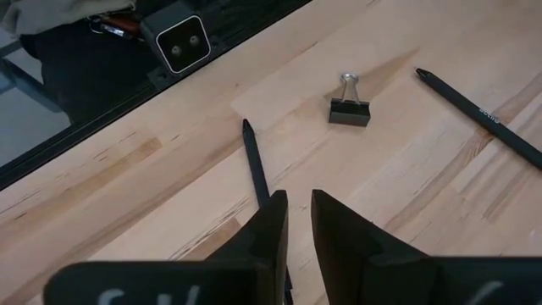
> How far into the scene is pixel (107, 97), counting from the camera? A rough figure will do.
Approximately 25 centimetres
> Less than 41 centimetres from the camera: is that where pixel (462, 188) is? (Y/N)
Y
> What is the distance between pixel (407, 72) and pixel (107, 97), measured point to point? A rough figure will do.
Approximately 28 centimetres
